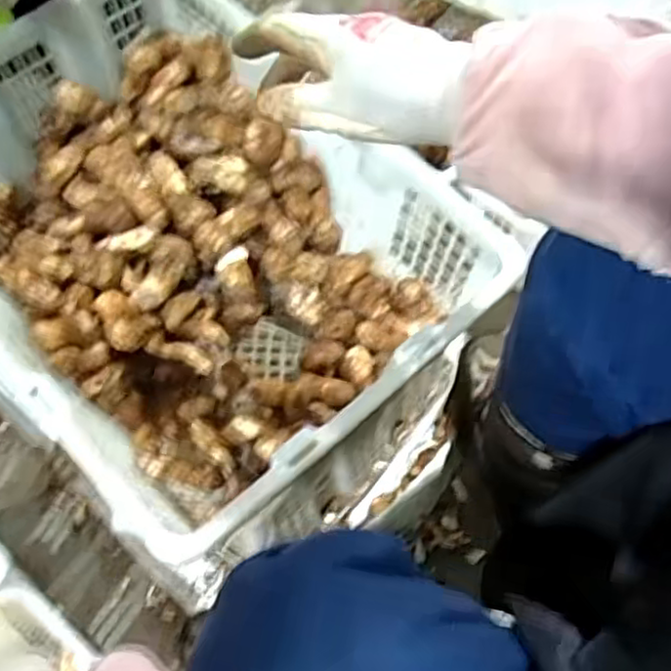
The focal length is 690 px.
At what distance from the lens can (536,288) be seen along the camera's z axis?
47.4 cm

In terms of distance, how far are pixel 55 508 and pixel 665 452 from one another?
2.333 feet

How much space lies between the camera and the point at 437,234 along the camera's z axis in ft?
1.983

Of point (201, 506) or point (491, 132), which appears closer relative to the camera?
point (491, 132)

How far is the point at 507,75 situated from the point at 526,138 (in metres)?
0.033

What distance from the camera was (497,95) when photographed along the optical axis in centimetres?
37.0

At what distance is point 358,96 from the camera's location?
409mm

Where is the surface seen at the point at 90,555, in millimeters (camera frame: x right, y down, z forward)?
(-300, 269, 819)

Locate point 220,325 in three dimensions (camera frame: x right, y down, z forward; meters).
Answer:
(-0.111, -0.008, 0.665)

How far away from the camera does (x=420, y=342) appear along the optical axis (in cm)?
50.4

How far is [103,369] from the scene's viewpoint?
0.601 m

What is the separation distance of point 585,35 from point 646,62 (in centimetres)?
3.2

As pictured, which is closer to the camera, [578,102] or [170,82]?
[578,102]

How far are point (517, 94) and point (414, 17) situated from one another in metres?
0.918

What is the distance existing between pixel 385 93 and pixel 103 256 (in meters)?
0.359

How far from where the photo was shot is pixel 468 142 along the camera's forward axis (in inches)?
15.34

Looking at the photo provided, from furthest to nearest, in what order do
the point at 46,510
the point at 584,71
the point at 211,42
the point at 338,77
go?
the point at 46,510, the point at 211,42, the point at 338,77, the point at 584,71

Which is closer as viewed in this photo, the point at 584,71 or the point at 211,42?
the point at 584,71

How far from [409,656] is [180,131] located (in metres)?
0.569

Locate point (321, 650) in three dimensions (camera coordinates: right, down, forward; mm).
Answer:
(-6, 149, 315)

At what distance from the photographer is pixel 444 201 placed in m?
0.570

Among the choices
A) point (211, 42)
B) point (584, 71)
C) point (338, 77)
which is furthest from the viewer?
point (211, 42)

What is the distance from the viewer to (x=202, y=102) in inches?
27.94
